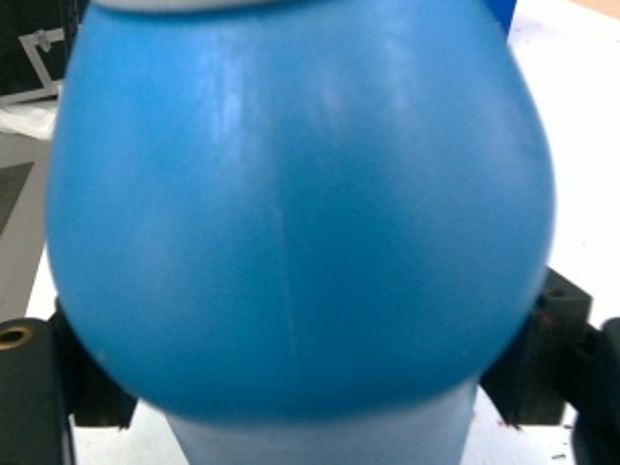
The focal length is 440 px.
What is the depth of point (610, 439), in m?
0.066
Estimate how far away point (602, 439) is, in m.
0.067
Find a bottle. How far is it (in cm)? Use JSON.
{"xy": [299, 215], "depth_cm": 4.9}
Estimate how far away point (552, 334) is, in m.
0.075
